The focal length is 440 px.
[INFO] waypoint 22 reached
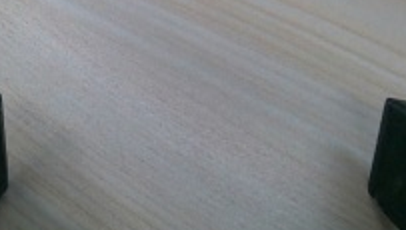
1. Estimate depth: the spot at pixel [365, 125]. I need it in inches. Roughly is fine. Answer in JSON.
{"result_in": 5}
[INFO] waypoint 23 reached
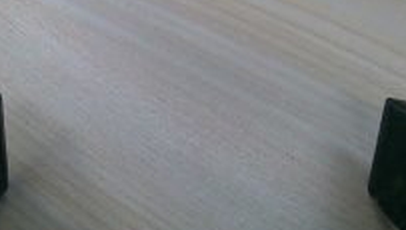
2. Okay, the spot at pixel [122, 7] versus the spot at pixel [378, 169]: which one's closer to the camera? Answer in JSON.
{"result": "spot at pixel [378, 169]"}
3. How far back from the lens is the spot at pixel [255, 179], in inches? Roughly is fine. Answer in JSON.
{"result_in": 4}
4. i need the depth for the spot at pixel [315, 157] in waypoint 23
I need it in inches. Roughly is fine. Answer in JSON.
{"result_in": 4}
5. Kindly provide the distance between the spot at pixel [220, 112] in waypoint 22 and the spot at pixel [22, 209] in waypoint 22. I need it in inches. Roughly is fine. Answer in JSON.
{"result_in": 2}
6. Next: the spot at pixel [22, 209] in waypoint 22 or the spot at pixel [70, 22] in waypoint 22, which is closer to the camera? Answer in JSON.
{"result": "spot at pixel [22, 209] in waypoint 22"}
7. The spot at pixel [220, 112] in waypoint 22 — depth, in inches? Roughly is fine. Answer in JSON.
{"result_in": 4}
